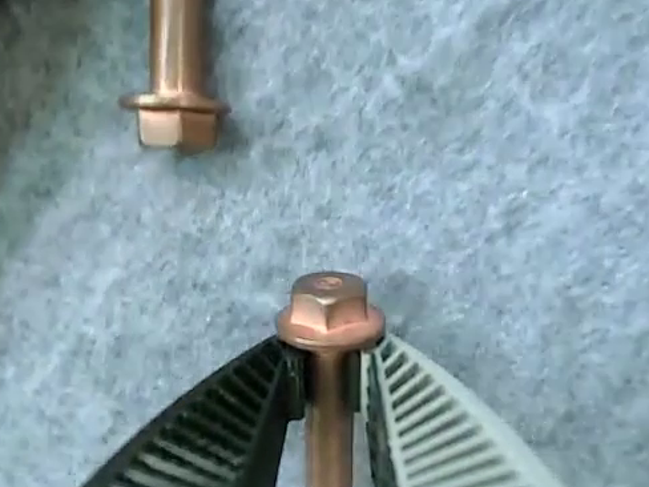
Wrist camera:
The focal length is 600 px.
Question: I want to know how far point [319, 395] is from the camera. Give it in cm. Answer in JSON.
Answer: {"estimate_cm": 11.3}

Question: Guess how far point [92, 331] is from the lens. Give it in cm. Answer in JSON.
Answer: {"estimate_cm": 13.2}

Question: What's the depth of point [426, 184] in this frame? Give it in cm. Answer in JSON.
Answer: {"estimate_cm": 11.8}

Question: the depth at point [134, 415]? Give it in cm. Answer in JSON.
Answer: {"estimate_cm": 13.5}

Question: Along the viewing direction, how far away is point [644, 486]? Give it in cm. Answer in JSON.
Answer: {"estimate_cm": 12.7}

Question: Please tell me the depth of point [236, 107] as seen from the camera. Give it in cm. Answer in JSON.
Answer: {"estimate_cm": 11.8}

